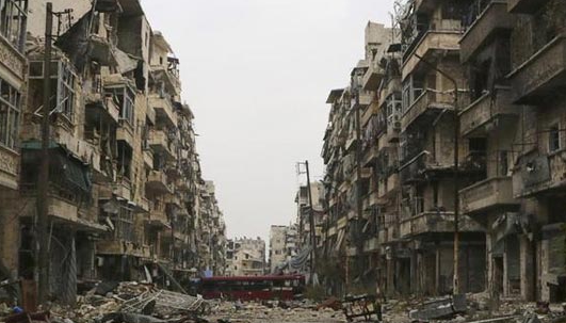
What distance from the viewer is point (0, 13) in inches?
888

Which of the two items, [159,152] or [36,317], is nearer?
[36,317]

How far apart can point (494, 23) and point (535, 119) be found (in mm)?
4394

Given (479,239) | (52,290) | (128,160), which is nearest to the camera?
(52,290)

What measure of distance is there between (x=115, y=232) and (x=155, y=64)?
24689mm

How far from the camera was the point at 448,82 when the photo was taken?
43035 millimetres

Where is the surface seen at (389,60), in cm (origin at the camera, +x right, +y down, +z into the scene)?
(749, -712, 5526)

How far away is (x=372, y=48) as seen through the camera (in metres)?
76.7

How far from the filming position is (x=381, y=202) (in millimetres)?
58675

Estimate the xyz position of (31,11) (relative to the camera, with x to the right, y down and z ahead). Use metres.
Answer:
(-11.06, -6.61, 34.53)

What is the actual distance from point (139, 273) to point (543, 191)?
36611 millimetres

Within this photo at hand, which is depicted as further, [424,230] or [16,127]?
[424,230]

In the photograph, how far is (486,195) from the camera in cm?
3245

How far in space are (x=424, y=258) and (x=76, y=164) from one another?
77.0ft

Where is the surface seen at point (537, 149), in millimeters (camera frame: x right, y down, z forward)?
(9347, -429, 28807)

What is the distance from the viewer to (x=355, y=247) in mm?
69482

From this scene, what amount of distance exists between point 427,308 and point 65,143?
51.0 ft

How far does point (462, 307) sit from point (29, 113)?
59.1ft

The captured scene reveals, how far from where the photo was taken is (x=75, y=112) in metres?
34.7

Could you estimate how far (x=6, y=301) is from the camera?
26.5 metres

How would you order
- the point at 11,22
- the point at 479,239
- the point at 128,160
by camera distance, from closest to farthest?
the point at 11,22 < the point at 479,239 < the point at 128,160

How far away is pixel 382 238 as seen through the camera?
57325mm
